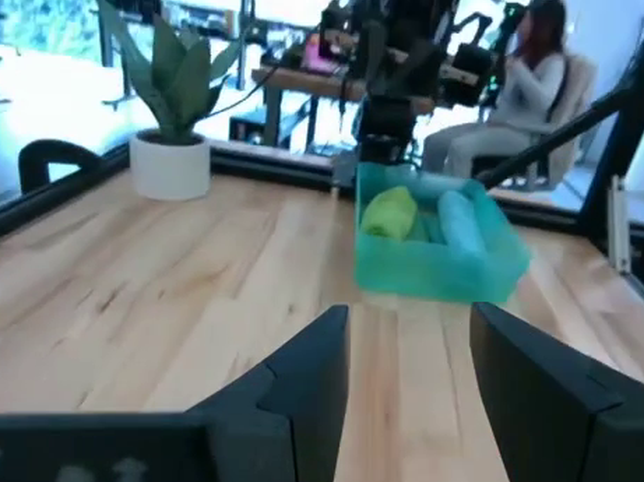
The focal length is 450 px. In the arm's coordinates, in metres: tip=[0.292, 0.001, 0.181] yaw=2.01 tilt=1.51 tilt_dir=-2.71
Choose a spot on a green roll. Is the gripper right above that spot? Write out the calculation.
Green roll: at (389, 213)
Where the gripper would land: below the picture
Error right in the picture: about 0.035 m
Error up in the picture: about 0.413 m
Picture right, in the arm's axes = (cos(yaw), sin(yaw)) = (cos(2.01), sin(2.01)) = (-0.425, 0.905)
Picture up, in the arm's axes = (-sin(yaw), cos(yaw)) = (-0.905, -0.425)
Move = error right * picture right + error up * picture up = 0.035 * (-0.425, 0.905) + 0.413 * (-0.905, -0.425) = (-0.389, -0.144) m
New position = tip + move = (0.292, 0.001) + (-0.389, -0.144) = (-0.097, -0.143) m
Distance to move = sqrt((-0.389)^2 + (-0.144)^2) = 0.415 m
Lined up (within 0.02 m)? 0.415 >= 0.02, so no
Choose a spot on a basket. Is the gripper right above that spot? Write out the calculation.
Basket: at (435, 273)
Where the gripper would land: below the picture
Error right in the picture: about 0.085 m
Error up in the picture: about 0.322 m
Picture right, in the arm's axes = (cos(yaw), sin(yaw)) = (cos(2.01), sin(2.01)) = (-0.425, 0.905)
Picture up, in the arm's axes = (-sin(yaw), cos(yaw)) = (-0.905, -0.425)
Move = error right * picture right + error up * picture up = 0.085 * (-0.425, 0.905) + 0.322 * (-0.905, -0.425) = (-0.328, -0.060) m
New position = tip + move = (0.292, 0.001) + (-0.328, -0.060) = (-0.036, -0.059) m
Distance to move = sqrt((-0.328)^2 + (-0.060)^2) = 0.333 m
Lined up (within 0.02 m)? 0.333 >= 0.02, so no
